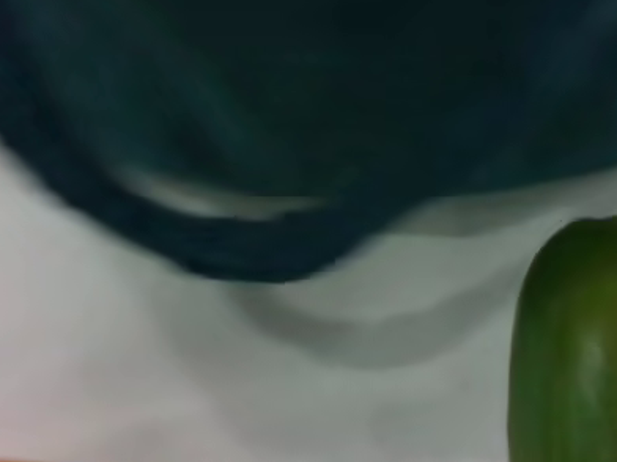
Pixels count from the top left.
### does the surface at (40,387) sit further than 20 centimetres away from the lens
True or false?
true

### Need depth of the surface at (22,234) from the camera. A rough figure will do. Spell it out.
twenty-nine centimetres

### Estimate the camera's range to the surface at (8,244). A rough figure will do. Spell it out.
twenty-nine centimetres

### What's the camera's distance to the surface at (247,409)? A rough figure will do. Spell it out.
twenty-six centimetres

